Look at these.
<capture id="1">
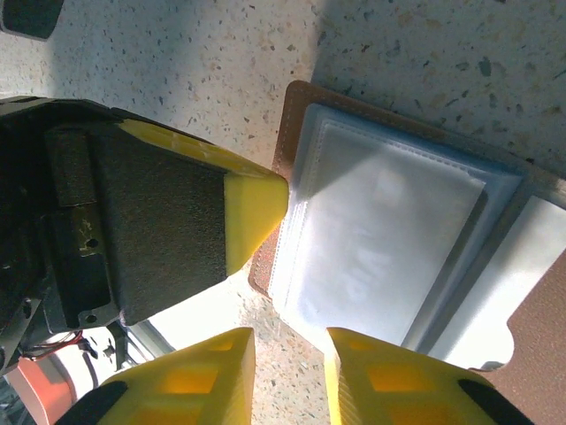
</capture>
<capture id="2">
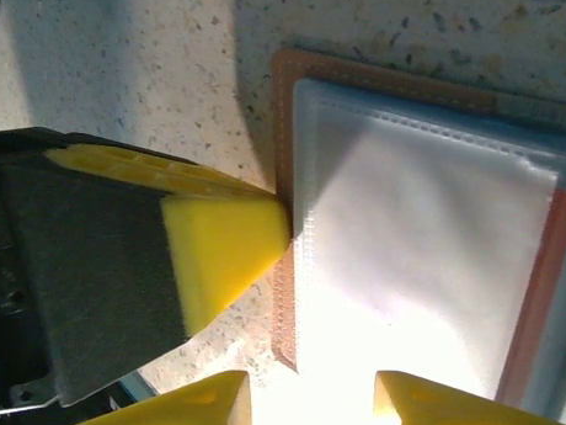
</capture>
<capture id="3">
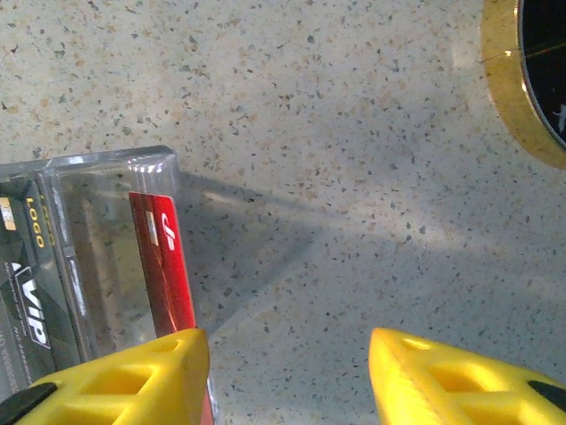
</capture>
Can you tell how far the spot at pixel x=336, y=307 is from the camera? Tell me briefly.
Estimated at 7.1 inches.
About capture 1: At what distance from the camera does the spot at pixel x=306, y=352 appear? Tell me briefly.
Close to 7.1 inches.
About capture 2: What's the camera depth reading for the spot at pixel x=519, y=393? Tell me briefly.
3.4 inches from the camera.
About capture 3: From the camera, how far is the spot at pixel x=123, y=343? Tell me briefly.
About 6.2 inches from the camera.
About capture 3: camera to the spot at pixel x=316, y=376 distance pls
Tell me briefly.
Roughly 7.2 inches.
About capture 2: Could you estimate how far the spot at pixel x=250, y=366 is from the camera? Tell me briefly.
It's 8.0 inches away.
